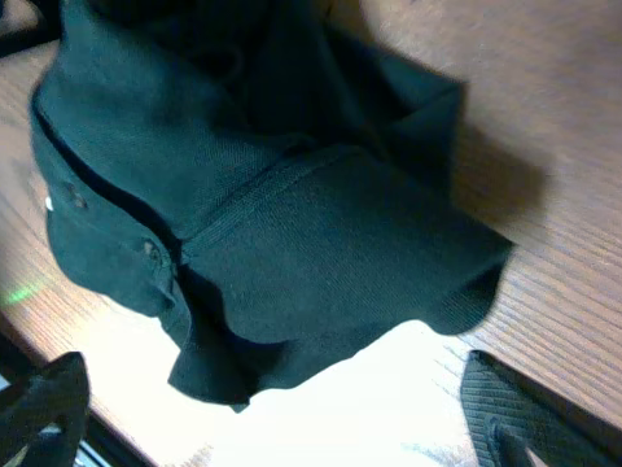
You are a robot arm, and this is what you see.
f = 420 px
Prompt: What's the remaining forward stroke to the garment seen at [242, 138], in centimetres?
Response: It's 6.8 centimetres.

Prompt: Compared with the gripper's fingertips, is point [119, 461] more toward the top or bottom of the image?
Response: Point [119, 461] is closer to the bottom edge than the gripper's fingertips.

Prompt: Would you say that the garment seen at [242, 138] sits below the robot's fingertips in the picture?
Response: No.

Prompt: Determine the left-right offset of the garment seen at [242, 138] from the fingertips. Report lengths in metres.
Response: Roughly 0.010 metres left for the garment seen at [242, 138].

